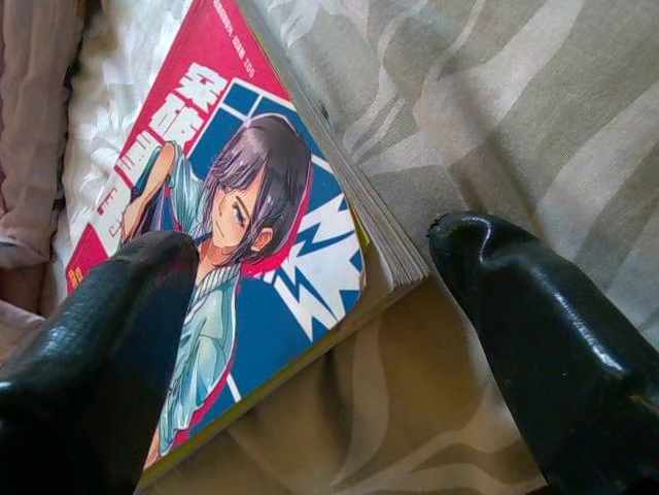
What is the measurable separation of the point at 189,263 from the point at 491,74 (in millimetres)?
83

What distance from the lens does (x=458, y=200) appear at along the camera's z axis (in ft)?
0.33

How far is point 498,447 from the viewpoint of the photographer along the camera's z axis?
101mm

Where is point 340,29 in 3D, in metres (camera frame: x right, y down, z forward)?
(0.004, -0.067, 0.127)

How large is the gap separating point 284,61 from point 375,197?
65mm

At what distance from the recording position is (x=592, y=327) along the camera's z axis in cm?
6.0

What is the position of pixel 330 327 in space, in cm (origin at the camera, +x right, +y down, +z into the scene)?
(0.1, 2.1, 10.4)

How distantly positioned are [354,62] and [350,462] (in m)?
0.12

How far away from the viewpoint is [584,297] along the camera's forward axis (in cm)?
6.6

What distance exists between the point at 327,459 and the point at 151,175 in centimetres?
14.6

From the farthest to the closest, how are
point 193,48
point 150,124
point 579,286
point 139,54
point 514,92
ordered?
point 139,54 > point 150,124 > point 193,48 > point 514,92 > point 579,286

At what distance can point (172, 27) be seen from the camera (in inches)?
8.37

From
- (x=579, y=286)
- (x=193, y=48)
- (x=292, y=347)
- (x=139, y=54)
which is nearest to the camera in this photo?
(x=579, y=286)

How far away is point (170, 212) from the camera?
0.18 m

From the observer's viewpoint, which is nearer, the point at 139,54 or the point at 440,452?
the point at 440,452

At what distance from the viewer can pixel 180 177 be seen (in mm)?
174

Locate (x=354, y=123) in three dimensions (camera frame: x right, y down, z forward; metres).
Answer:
(0.008, -0.035, 0.121)

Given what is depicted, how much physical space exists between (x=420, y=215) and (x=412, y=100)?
30 mm

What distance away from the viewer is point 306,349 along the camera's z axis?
0.360 feet

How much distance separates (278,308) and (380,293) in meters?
0.04

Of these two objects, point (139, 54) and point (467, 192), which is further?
point (139, 54)

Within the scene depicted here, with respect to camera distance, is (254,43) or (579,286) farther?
(254,43)

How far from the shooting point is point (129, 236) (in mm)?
207
